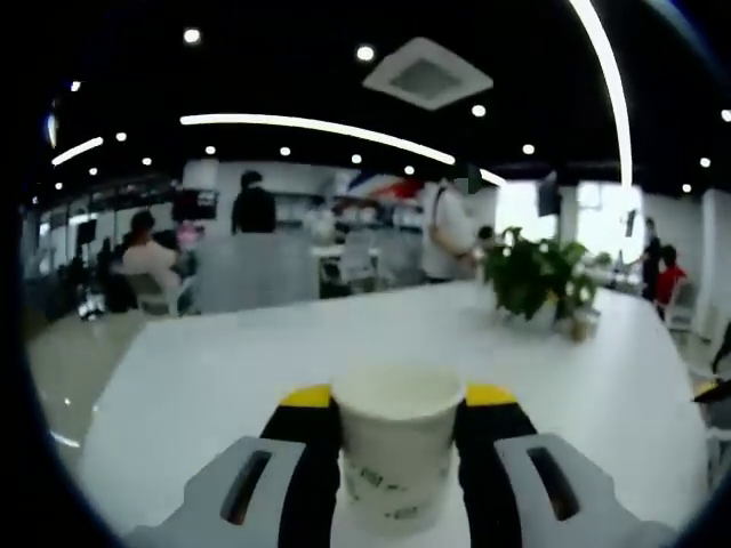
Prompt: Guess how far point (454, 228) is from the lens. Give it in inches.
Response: Close to 54.6 in.

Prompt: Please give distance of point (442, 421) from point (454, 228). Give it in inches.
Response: Just about 55.3 in.

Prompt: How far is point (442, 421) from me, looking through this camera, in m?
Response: Estimated at 0.077 m.

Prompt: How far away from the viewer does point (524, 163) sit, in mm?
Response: It's about 4065 mm away.

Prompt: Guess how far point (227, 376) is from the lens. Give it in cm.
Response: Roughly 36.2 cm.

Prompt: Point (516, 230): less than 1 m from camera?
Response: yes

